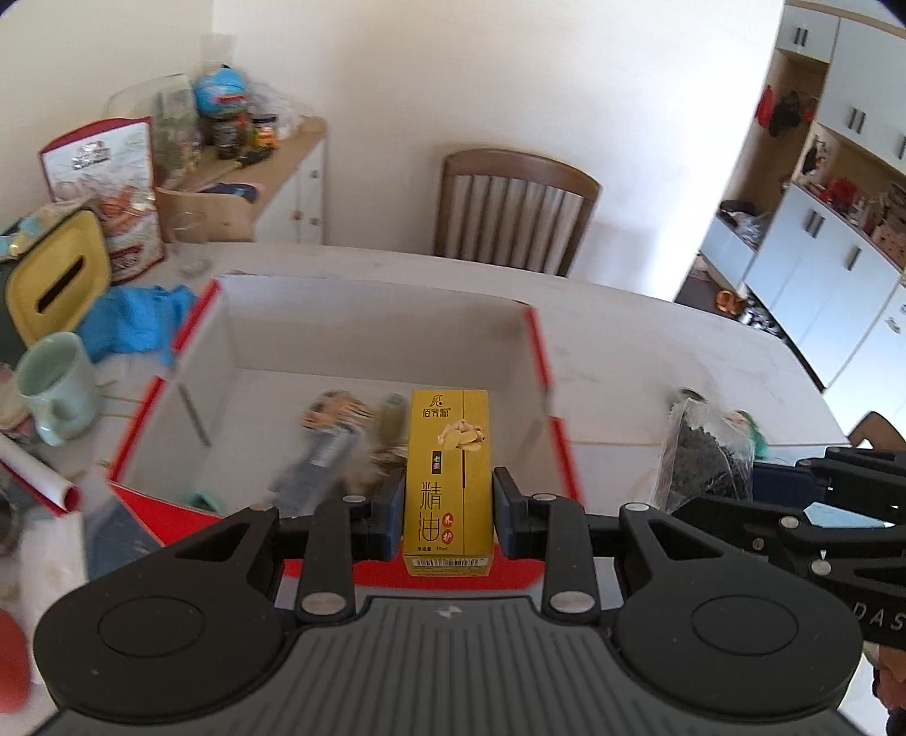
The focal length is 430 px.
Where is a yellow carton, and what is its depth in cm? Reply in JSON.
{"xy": [448, 530], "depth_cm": 13.1}
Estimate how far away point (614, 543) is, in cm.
9.0
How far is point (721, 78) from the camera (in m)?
0.848
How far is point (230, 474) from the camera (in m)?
0.314
